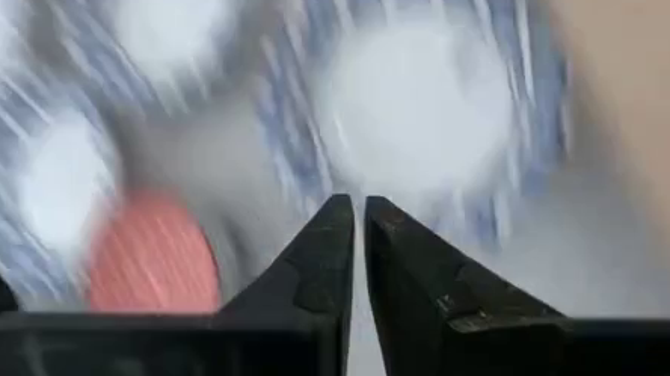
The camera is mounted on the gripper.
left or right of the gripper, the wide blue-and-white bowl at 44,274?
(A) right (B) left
(B)
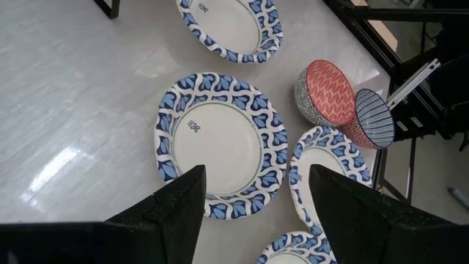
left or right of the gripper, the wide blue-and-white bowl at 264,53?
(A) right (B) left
(A)
